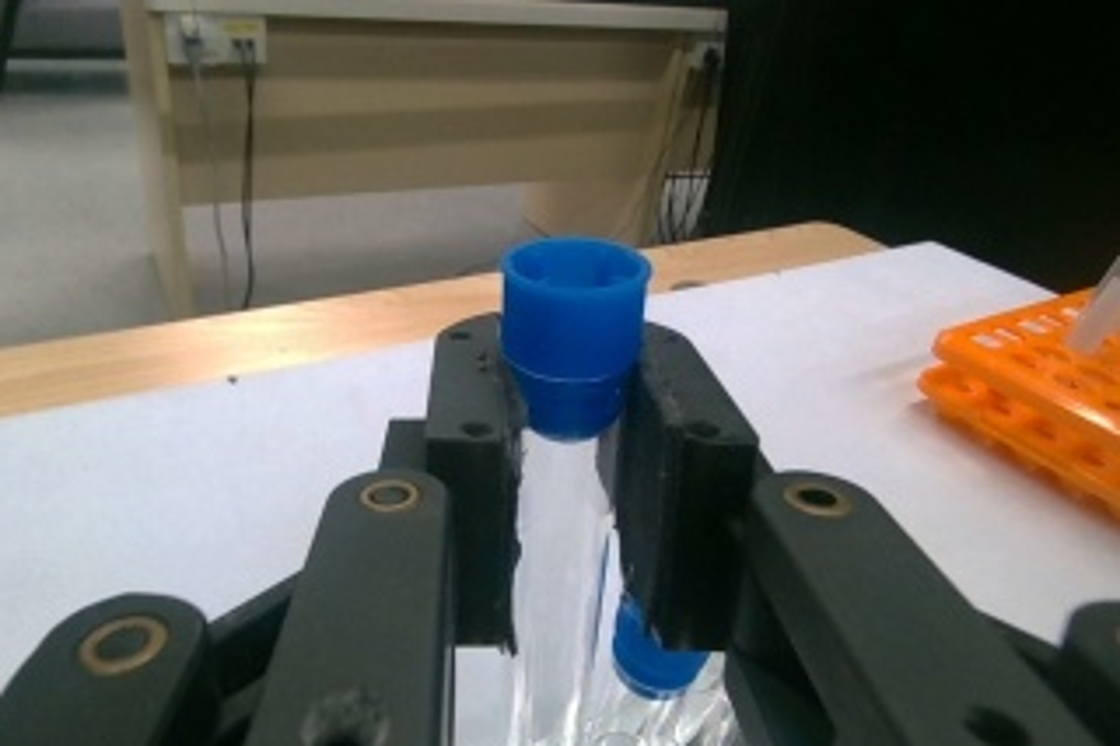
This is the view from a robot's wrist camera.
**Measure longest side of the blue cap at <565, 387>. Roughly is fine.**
about 26 millimetres

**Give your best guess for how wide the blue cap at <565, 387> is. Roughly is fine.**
about 17 millimetres

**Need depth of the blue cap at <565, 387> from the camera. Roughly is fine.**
about 94 millimetres

